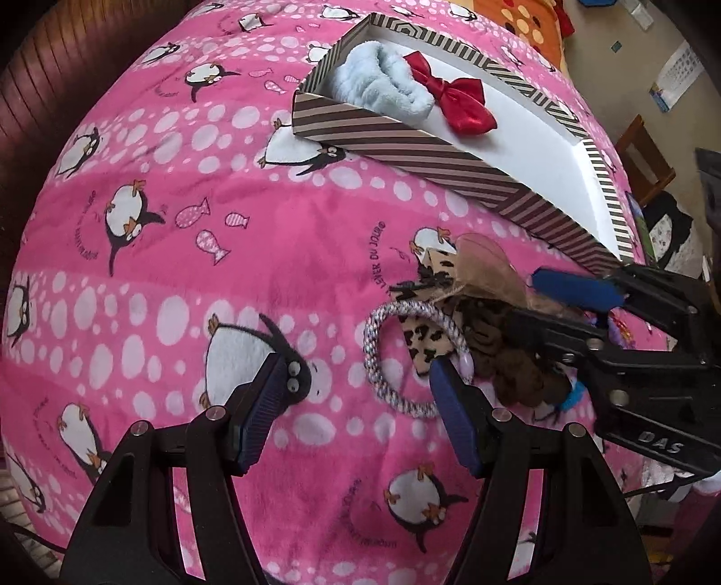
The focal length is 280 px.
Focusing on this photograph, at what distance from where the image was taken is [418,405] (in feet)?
0.41

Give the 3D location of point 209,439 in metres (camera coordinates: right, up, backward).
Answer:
(-0.041, -0.041, -0.062)

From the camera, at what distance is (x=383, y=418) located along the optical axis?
125 millimetres

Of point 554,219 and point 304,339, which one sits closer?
point 304,339

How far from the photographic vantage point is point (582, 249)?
170 millimetres

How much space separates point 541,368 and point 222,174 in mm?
207

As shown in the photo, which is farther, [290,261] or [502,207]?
[502,207]

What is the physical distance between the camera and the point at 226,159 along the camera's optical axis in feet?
0.45

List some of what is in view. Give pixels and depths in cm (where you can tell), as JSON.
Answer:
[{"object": "brown scrunchie", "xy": [518, 374], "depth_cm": 11.7}, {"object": "white braided ring", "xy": [392, 356]}, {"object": "wooden chair", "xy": [645, 162]}]

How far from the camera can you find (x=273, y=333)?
123 mm

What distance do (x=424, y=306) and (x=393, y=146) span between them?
94 mm

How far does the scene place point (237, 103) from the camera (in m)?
0.15

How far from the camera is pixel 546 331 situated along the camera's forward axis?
100mm

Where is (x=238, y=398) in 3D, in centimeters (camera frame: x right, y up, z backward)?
(-4.1, -3.6, -8.5)

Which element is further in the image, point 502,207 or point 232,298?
point 502,207

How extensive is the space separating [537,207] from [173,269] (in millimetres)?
221

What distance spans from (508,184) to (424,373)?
0.406ft

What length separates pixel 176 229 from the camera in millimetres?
123
